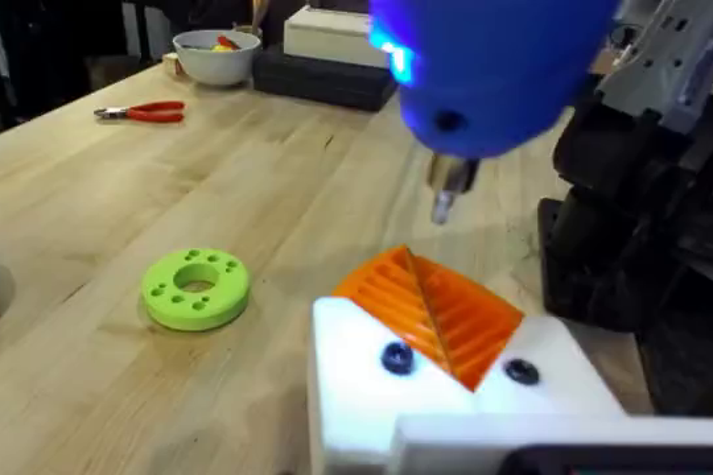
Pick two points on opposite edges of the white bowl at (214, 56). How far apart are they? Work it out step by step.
Physical size ≈ 12.5 cm
Opposite edges: (178, 58), (252, 58)
Size in the image = 252 - 178 = 74 px
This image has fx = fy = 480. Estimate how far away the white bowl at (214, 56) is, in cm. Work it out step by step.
Distance from the camera = focal length * physical size / size in the image = 480 * 12.5 / 74 = 81.1 cm
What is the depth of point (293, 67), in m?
0.798
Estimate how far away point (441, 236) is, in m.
0.503
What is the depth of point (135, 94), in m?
0.817
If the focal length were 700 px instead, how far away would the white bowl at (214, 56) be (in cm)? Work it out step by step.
Distance from the camera = focal length * physical size / size in the image = 700 * 12.5 / 74 = 118.2 cm
